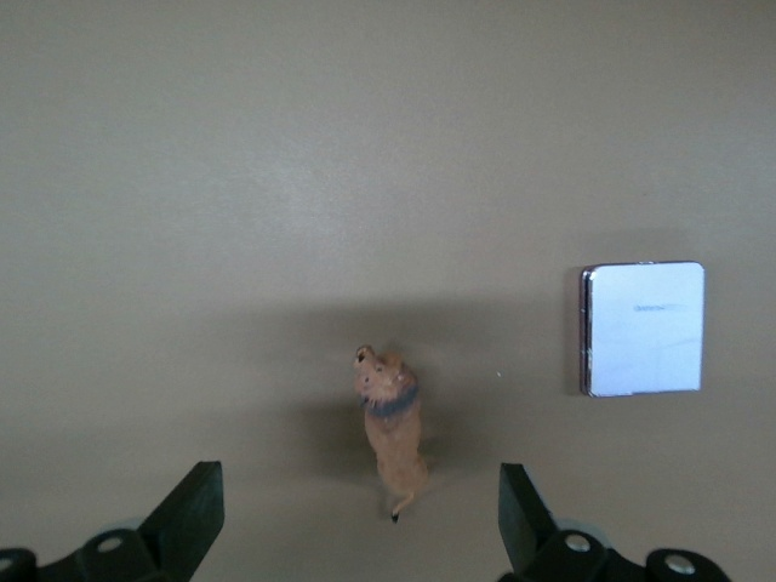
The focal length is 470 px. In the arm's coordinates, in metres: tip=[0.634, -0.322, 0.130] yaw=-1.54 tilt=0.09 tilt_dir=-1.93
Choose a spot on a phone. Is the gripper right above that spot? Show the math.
Phone: at (639, 308)
Spot straight below the gripper: (359, 401)
Gap right in the picture ≈ 0.179 m
Gap up in the picture ≈ 0.035 m
Picture right, in the arm's axes = (cos(yaw), sin(yaw)) = (cos(-1.54), sin(-1.54)) = (0.031, -1.000)
Picture up, in the arm's axes = (-sin(yaw), cos(yaw)) = (1.000, 0.031)
Move = gap right × picture right + gap up × picture up = 0.179 × (0.031, -1.000) + 0.035 × (1.000, 0.031) = (0.041, -0.178) m
Goal = tip + move = (0.634, -0.322) + (0.041, -0.178) = (0.675, -0.500) m
Length of the move = √(0.041² + (-0.178)²) = 0.183 m
Lined up (within 0.02 m)? 0.183 ≥ 0.02, so no
